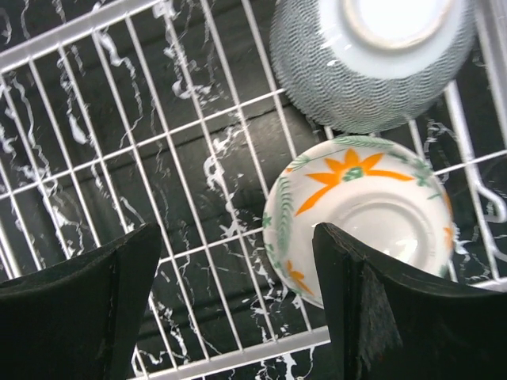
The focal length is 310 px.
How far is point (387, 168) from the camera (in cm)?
17.0
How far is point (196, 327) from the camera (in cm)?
27.8
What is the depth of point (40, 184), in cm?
27.7
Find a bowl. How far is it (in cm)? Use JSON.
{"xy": [367, 185], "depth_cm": 16.6}
